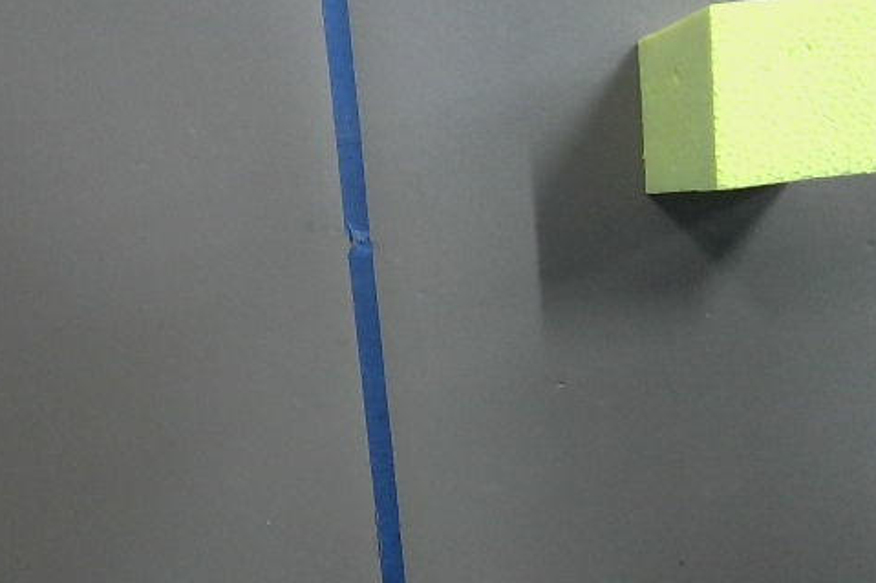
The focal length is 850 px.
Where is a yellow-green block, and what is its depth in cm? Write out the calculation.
Position in the image: (763, 92)
Opposite edges: (760, 1), (778, 181)
Apparent size = √((778 - 760)² + (181 - 1)²) = 181 px
True size ≈ 5.8 cm
Depth = focal length · true size / apparent size = 850 · 5.8 / 181 = 27.2 cm
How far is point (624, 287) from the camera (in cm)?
34.5
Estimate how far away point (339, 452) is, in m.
0.354
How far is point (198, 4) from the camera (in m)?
0.329
